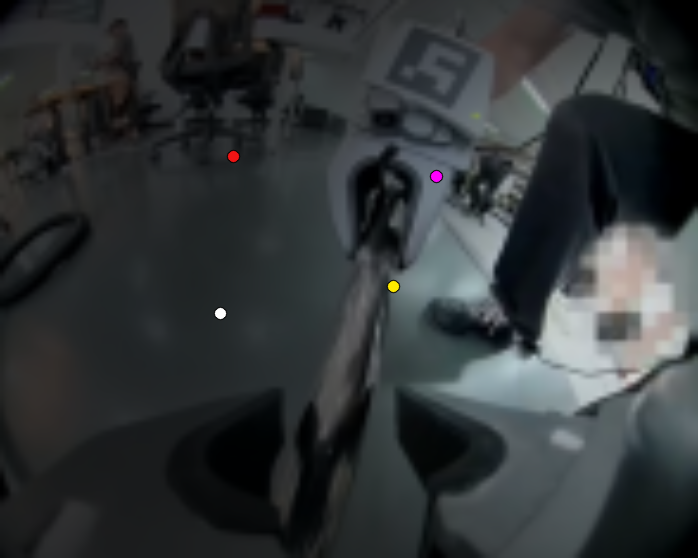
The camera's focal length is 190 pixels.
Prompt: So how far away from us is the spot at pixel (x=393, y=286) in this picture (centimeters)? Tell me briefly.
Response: I'd say 39 centimetres.

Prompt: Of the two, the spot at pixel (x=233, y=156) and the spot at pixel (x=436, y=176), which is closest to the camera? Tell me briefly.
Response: The nearer one is the spot at pixel (x=436, y=176).

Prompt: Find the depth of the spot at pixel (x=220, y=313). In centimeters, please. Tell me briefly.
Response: The spot at pixel (x=220, y=313) sits about 25 centimetres away.

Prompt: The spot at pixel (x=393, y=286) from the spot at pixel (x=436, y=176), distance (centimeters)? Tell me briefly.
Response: 27 centimetres or so.

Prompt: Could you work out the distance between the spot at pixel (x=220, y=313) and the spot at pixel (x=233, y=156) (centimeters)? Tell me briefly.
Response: My estimate is 113 centimetres.

